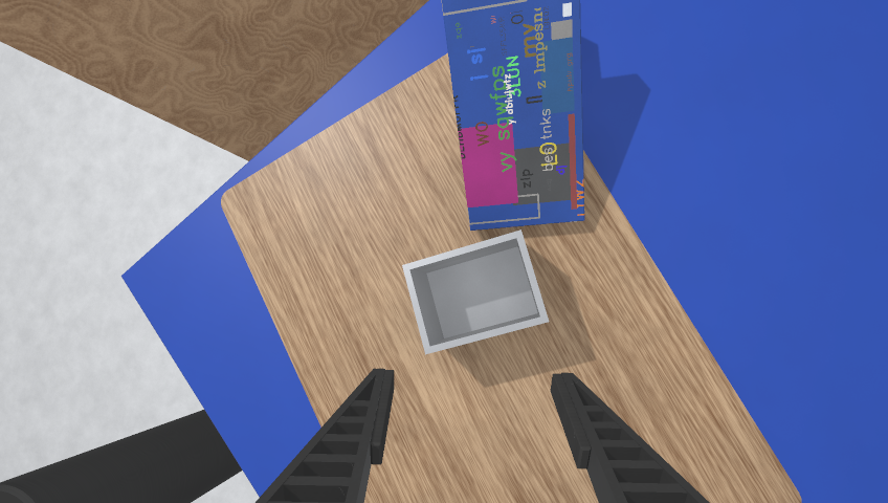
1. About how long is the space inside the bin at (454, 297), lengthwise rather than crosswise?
0.064 metres
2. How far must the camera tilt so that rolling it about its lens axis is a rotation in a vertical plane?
78 degrees
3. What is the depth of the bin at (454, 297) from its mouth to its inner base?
0.045 metres
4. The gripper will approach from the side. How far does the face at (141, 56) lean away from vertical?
0 degrees
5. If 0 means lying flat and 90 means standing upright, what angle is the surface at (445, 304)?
0 degrees
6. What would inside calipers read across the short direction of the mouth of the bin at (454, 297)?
0.045 metres
